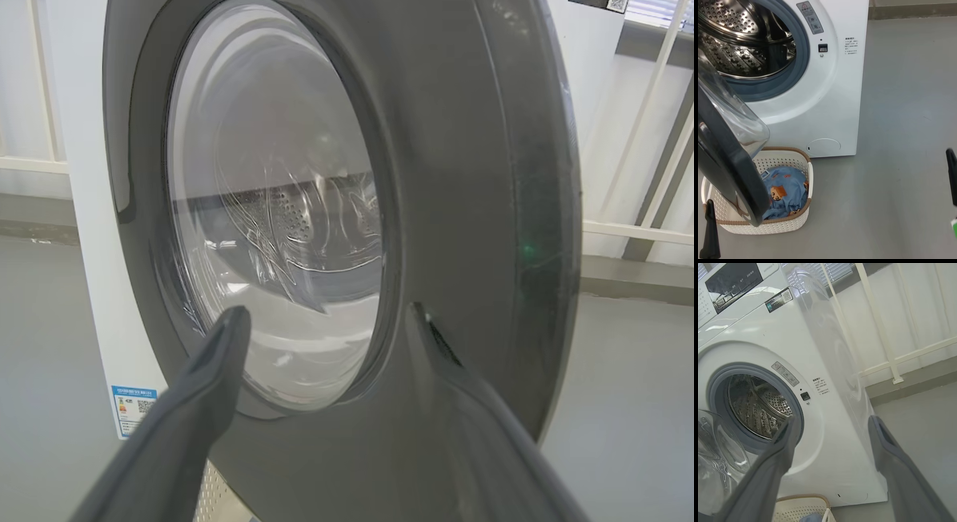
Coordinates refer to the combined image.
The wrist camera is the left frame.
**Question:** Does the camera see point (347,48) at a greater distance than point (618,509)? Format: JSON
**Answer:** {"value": false}

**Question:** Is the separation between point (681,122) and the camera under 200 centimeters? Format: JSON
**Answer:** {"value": true}

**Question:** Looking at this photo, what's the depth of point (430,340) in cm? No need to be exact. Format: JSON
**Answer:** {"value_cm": 10}

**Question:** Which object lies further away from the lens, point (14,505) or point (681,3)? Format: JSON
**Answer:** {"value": "point (681,3)"}

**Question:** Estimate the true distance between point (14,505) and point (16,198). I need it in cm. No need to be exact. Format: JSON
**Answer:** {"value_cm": 128}

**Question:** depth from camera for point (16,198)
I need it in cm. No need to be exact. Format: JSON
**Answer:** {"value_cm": 139}

